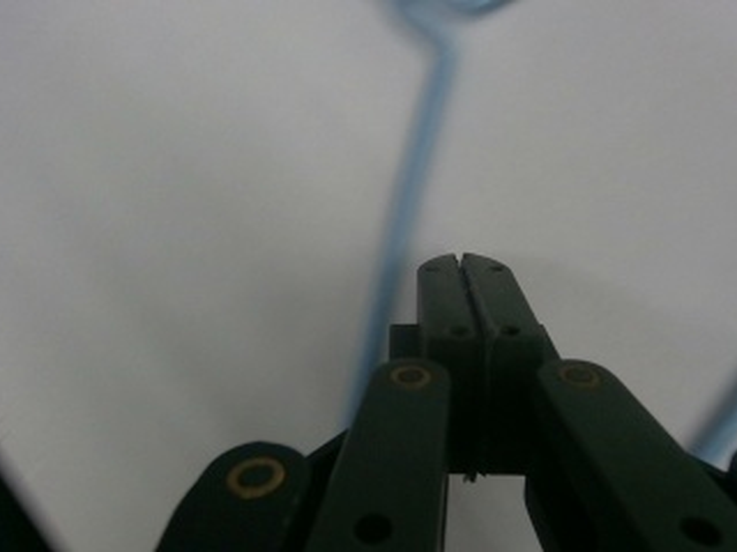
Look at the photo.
**camera to the surface at (1, 355) longer than camera to the surface at (468, 346)?**
Yes

**Need depth of the surface at (351, 44) from the camera. Answer in a sentence.**
In this image, the depth of the surface at (351, 44) is roughly 129 millimeters.

**Is the surface at (12, 219) more distant from the camera than 100 millimeters?**
Yes

**The surface at (583, 410) closer than 80 millimeters to the lens?**
Yes

**Depth of the surface at (712, 502) from the viewer? Answer in a sentence.**
The depth of the surface at (712, 502) is 46 millimeters.

**What's the distance to the surface at (282, 42) from the camera position? Answer in a sentence.**
In this image, the depth of the surface at (282, 42) is roughly 132 millimeters.

